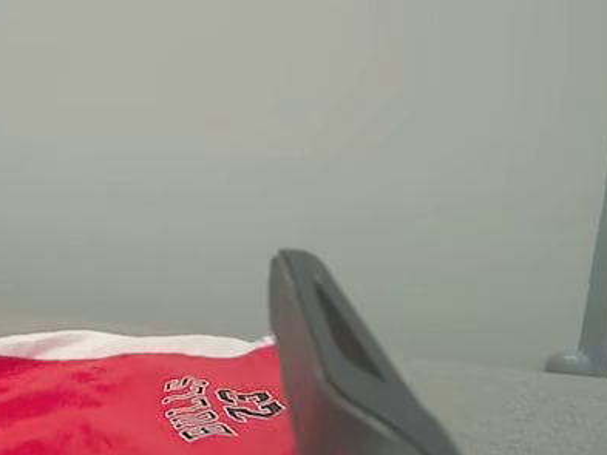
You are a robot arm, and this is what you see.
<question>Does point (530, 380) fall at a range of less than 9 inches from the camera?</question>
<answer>no</answer>
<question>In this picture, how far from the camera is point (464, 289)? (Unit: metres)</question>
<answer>0.761 metres</answer>
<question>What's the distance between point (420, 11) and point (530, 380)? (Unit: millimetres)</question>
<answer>335 millimetres</answer>
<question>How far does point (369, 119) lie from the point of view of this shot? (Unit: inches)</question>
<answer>28.1 inches</answer>
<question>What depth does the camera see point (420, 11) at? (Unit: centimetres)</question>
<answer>68.0 centimetres</answer>
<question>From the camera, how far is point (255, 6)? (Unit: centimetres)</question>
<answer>68.8 centimetres</answer>
